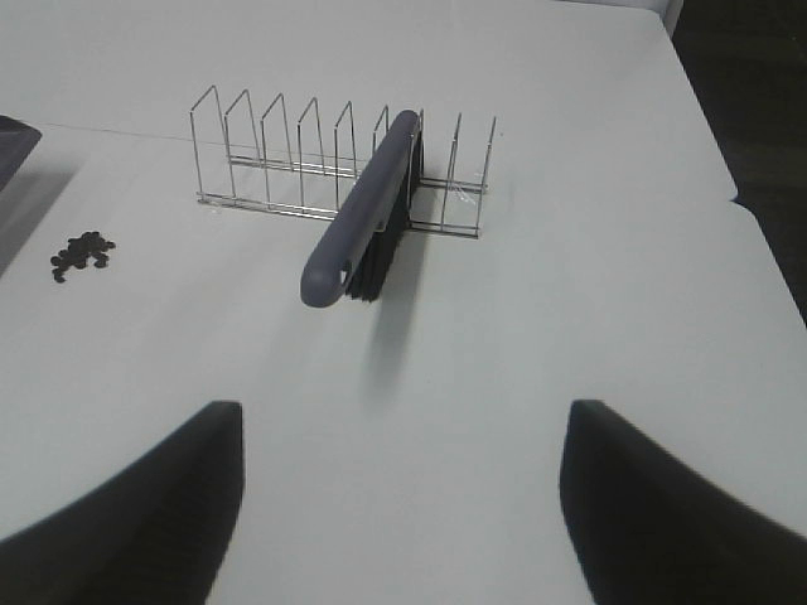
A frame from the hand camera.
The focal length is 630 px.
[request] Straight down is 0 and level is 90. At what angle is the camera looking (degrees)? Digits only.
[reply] 44
